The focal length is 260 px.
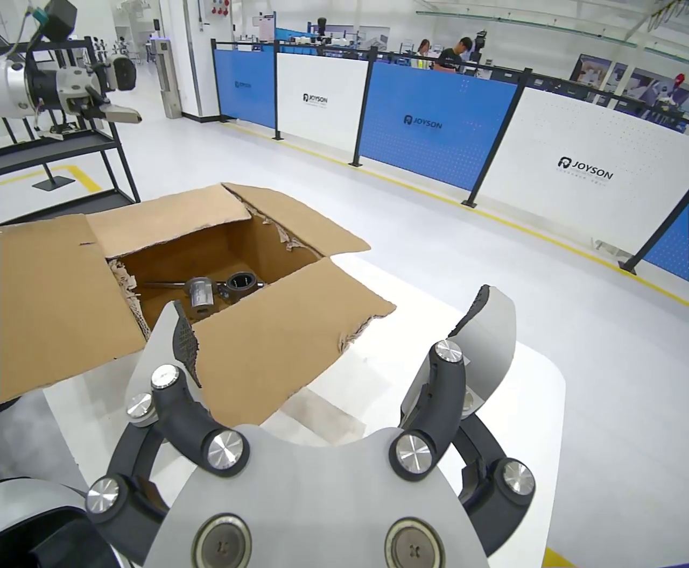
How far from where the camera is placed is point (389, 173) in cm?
302.3

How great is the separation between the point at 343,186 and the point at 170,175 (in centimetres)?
170.7

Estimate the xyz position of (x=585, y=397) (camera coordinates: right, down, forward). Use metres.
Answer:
(1.247, 0.532, 1.100)

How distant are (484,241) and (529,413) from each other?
201.2 centimetres

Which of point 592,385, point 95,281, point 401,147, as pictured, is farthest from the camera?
point 401,147

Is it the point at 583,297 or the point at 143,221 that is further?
the point at 583,297

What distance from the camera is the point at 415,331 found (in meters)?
0.482

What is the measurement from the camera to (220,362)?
24.5cm

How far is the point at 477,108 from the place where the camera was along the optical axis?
7.057ft

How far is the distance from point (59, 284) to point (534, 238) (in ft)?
9.641

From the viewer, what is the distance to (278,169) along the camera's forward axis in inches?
112.70

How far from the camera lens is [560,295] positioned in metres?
1.626

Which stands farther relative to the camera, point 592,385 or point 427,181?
point 427,181

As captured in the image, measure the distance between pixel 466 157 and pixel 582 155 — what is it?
2.968 ft

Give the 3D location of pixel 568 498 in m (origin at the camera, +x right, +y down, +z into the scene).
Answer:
(0.896, 0.772, 0.821)

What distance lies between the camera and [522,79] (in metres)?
1.884

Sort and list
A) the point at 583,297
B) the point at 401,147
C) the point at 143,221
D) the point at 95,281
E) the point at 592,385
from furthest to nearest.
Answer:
the point at 401,147
the point at 583,297
the point at 592,385
the point at 143,221
the point at 95,281

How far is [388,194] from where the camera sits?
256.9 centimetres

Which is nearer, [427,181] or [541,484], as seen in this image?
[541,484]

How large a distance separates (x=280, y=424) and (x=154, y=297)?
1.108ft

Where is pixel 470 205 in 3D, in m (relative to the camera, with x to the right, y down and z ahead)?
(1.505, -0.795, 2.543)

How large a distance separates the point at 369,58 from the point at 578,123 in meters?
2.002

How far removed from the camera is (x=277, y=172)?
109.98 inches
